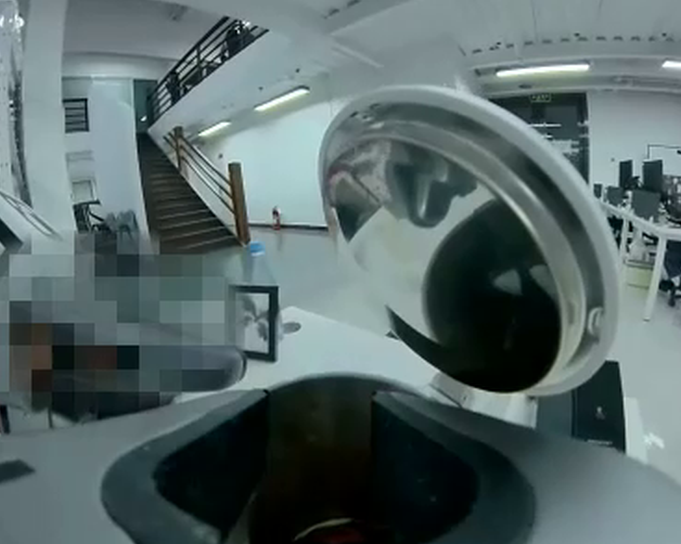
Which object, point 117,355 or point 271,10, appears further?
point 271,10

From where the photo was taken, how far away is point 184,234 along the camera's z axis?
3.70m

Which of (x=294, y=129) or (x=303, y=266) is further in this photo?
(x=294, y=129)

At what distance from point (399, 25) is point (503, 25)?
124.1 cm

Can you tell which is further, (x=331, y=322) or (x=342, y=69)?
(x=342, y=69)

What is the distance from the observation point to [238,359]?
0.16 metres

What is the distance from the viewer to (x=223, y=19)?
3284mm

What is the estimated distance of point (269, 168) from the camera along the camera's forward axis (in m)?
5.09

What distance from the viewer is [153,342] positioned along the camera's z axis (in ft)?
0.42

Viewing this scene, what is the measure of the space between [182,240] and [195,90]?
9.127 ft

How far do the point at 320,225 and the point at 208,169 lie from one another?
7.370ft

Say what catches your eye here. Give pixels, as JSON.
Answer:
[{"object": "raised lid", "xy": [474, 246]}, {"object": "kettle", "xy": [570, 249]}]

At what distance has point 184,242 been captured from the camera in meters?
3.61

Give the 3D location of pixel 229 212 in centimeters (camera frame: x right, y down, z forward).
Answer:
(-185.6, -98.9, 439.4)

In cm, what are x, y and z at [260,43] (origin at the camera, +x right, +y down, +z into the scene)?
(-98.2, -291.7, 286.2)

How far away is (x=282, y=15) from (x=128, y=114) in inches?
85.12

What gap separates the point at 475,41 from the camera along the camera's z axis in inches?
111.33

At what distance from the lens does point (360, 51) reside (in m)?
2.88
